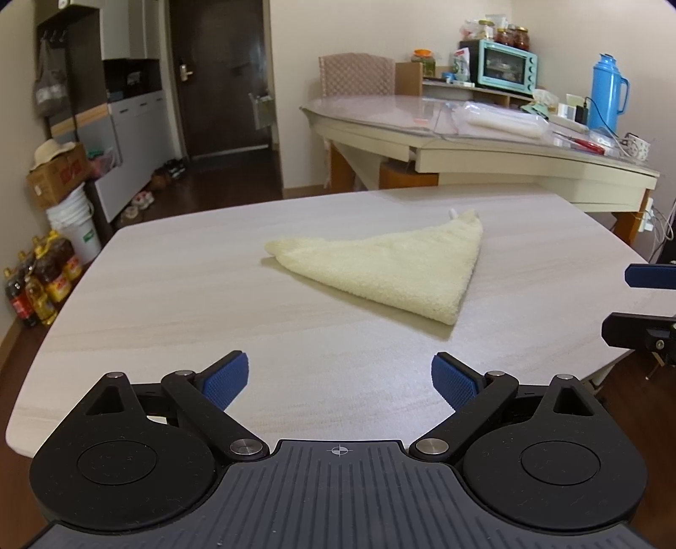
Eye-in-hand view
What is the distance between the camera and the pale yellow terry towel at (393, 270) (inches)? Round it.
11 inches
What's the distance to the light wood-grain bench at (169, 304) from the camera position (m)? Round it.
0.27 metres
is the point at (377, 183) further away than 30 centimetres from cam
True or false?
true
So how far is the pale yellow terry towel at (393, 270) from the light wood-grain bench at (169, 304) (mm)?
212 millimetres
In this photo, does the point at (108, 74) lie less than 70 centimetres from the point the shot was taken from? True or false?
false
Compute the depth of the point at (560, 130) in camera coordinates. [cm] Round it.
63 centimetres
